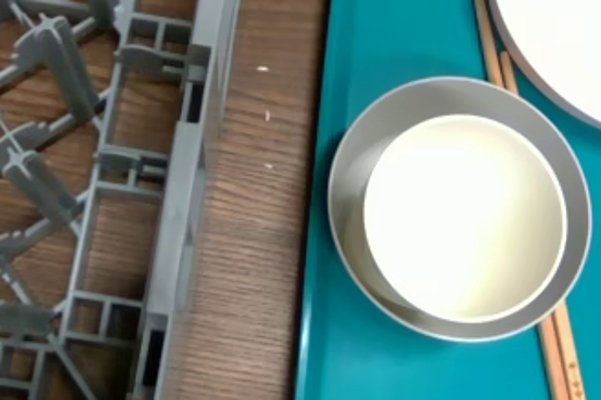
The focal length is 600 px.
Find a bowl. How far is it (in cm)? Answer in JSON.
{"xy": [449, 144], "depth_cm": 22.2}
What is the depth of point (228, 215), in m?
0.305
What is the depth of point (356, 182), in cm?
25.5
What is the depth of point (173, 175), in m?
0.200
